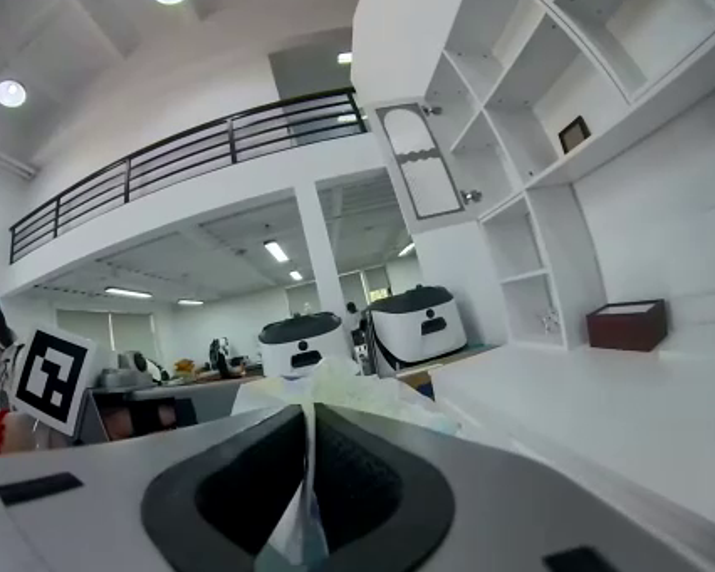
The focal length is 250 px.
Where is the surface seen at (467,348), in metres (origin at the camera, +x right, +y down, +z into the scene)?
(0.697, 0.386, 1.567)

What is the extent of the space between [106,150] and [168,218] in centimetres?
183.6

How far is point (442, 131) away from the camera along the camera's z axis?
1025mm

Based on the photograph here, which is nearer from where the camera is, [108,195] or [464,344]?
[464,344]

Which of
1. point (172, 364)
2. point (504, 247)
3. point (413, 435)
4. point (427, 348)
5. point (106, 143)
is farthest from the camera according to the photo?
point (172, 364)

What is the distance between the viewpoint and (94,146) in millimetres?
2146

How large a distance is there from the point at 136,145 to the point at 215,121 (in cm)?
118.6

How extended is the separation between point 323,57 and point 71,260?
4.372 metres

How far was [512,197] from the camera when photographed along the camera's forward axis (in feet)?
2.543

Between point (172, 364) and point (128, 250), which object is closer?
point (128, 250)

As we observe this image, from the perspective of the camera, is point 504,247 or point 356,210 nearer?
point 504,247

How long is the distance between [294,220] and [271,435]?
3.501m

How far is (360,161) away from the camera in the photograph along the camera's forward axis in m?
2.423

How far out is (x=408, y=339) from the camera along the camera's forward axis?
147.6 centimetres

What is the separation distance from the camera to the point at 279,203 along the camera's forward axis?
280.8cm

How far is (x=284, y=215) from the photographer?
3.122 metres

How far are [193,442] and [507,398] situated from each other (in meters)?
0.668

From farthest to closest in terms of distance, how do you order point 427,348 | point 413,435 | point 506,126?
point 427,348
point 506,126
point 413,435

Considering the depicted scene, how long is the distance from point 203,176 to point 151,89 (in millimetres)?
1994

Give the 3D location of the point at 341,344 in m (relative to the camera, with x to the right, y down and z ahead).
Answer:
(-0.086, 0.337, 1.436)

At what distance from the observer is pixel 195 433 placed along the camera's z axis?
66 mm

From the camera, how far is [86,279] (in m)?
2.934

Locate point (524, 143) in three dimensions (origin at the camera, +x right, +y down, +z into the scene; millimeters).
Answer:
(580, -468, 742)
